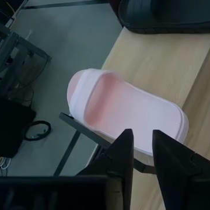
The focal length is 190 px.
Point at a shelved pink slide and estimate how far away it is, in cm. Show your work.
Location: (124, 114)
Endpoints: (112, 139), (138, 89)
Apparent span = √((138 − 112)² + (139 − 89)²) = 56 px
Real span ≈ 8.5 cm
Distance from the camera = focal length × real span / apparent span = 190 × 8.5 / 56 = 28.8 cm
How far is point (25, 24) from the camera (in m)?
3.617
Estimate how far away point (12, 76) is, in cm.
266.6
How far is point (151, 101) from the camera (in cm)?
26.5
